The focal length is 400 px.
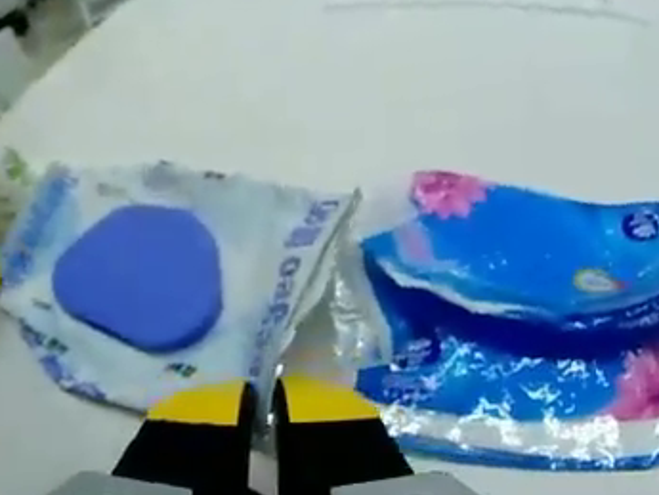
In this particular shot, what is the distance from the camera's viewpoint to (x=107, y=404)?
0.488 ft

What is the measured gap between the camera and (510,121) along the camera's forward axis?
0.618 feet

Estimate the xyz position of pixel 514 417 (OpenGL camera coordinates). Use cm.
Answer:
(6.2, -5.6, -11.4)

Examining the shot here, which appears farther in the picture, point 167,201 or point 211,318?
point 167,201

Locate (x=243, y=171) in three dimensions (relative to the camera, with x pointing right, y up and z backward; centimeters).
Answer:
(-4.6, 4.2, -21.4)

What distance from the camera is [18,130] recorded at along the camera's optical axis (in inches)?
14.27

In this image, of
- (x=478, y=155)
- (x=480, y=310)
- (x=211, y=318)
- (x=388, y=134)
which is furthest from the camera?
(x=388, y=134)

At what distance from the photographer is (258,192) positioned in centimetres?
17.7

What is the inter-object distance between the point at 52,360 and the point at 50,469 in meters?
0.056

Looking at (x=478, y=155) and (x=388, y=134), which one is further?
(x=388, y=134)

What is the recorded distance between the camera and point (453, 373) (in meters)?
0.125

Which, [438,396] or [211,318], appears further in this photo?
[211,318]

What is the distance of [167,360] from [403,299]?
0.095 meters

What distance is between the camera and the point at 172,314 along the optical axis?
15.5cm

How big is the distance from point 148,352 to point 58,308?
2.68 inches

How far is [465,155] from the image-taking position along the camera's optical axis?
0.602 ft

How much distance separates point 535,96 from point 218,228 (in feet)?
0.598

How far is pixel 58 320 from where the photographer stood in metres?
0.170

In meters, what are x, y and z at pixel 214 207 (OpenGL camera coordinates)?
(-0.053, 0.018, -0.182)

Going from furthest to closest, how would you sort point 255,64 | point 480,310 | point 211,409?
point 255,64 → point 480,310 → point 211,409

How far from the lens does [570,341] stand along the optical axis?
111mm

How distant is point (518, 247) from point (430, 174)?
4.9 cm

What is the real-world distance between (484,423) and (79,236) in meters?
0.217
